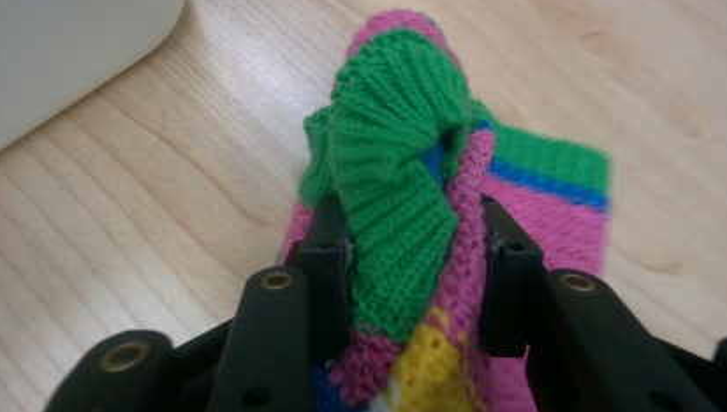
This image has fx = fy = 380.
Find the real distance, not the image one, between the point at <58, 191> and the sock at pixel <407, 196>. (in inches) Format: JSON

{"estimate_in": 4.0}

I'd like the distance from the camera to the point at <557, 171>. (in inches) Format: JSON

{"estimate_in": 4.4}

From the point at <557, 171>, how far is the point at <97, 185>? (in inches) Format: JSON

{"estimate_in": 5.3}

